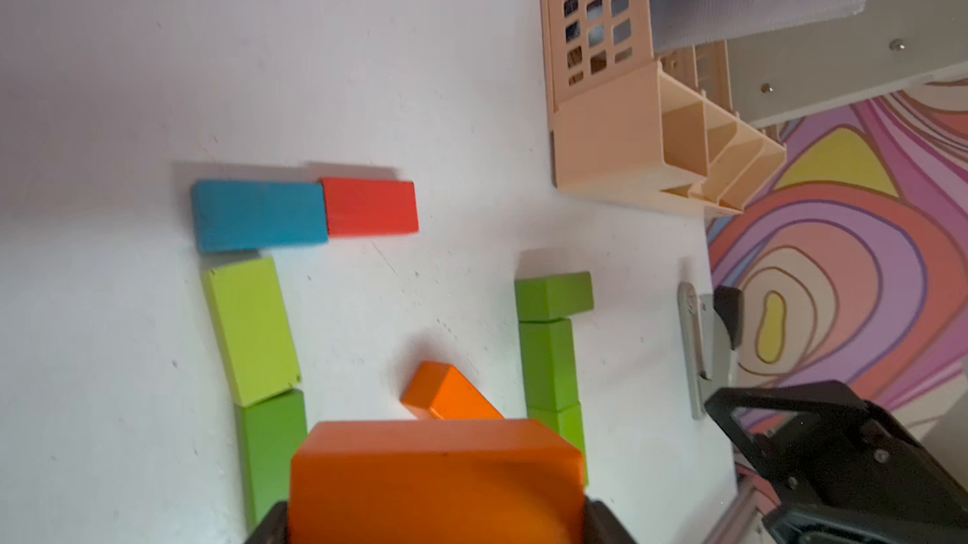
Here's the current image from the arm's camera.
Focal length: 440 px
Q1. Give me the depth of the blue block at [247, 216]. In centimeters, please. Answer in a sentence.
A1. The blue block at [247, 216] is at a depth of 20.5 centimeters.

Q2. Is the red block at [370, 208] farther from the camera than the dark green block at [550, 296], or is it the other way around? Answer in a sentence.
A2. Of the red block at [370, 208] and the dark green block at [550, 296], the more remote from the camera is the dark green block.

